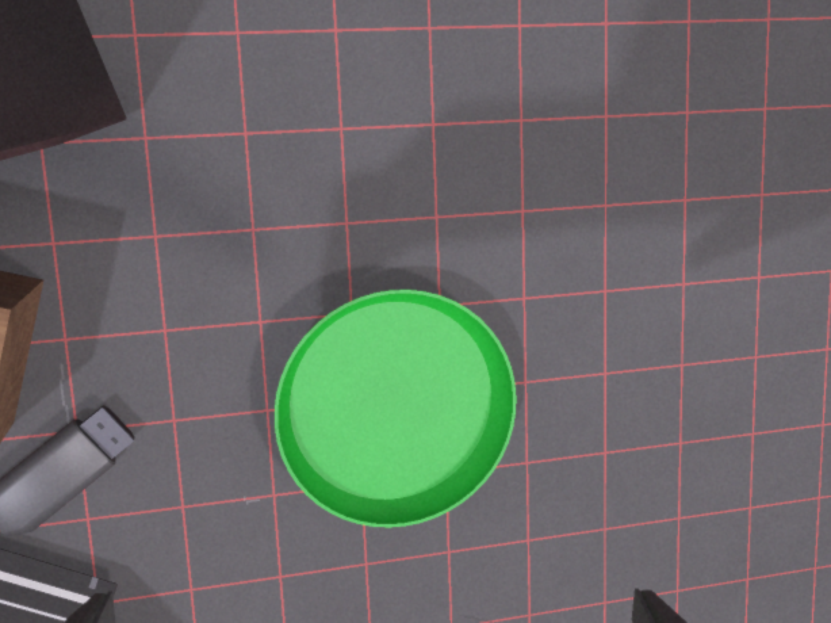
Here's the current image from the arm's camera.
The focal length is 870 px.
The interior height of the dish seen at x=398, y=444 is 0.9 centimetres.
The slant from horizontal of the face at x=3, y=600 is 53 deg.
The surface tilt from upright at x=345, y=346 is 90 deg.
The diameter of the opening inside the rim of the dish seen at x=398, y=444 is 7.6 centimetres.
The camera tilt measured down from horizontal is 72 deg.
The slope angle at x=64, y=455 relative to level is 1 deg.
